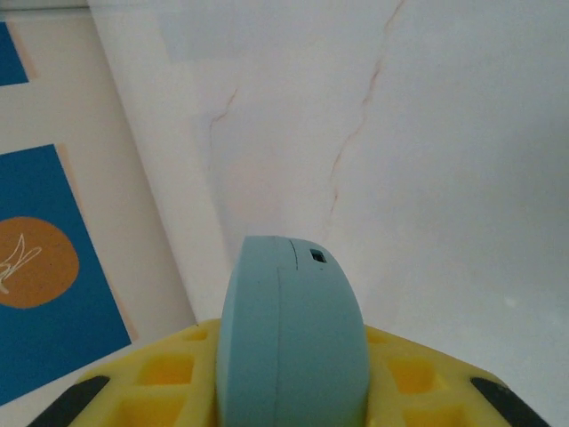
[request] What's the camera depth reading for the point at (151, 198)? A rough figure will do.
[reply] From the viewpoint of this photo, the point at (151, 198) is 709 mm away.
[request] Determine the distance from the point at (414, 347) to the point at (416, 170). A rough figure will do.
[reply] Taking depth into account, the point at (414, 347) and the point at (416, 170) are 75 mm apart.
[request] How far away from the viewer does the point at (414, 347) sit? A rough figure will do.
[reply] Along the camera's viewing axis, the point at (414, 347) is 76 mm out.
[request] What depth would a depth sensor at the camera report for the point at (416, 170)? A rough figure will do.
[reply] In this image, the depth of the point at (416, 170) is roughly 131 mm.
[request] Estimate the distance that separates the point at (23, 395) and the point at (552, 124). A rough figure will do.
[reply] From the point at (23, 395) to the point at (552, 124) it is 826 mm.
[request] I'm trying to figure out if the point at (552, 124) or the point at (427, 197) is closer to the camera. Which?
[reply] The nearer to the camera, of the point at (552, 124) and the point at (427, 197), is the point at (552, 124).
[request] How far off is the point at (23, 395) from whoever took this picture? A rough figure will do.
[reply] Along the camera's viewing axis, the point at (23, 395) is 618 mm out.
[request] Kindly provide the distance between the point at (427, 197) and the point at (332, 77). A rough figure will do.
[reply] The point at (332, 77) lies at a distance from the point at (427, 197) of about 66 mm.
